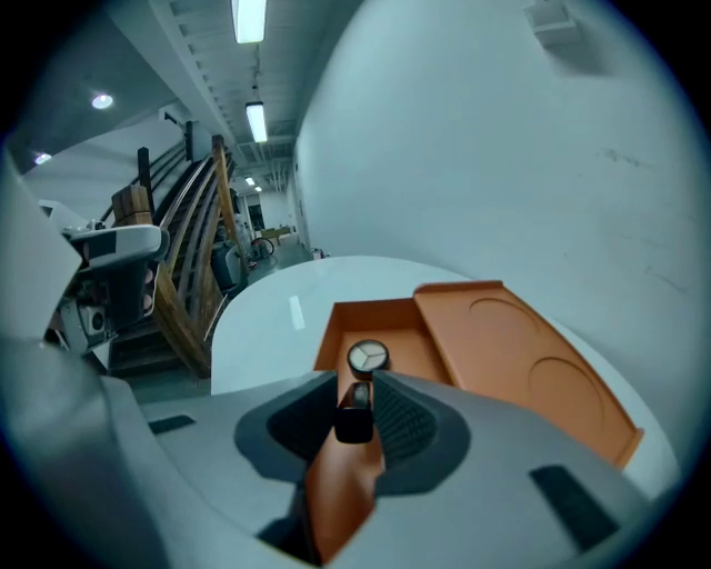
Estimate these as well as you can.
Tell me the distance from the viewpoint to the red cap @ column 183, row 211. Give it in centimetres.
can't see any red cap
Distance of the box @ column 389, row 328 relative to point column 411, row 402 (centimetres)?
about 17.6 centimetres
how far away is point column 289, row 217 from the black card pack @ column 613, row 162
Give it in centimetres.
black card pack not visible
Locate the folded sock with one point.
no folded sock in this image
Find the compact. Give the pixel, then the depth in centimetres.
column 367, row 357, 18.4 centimetres
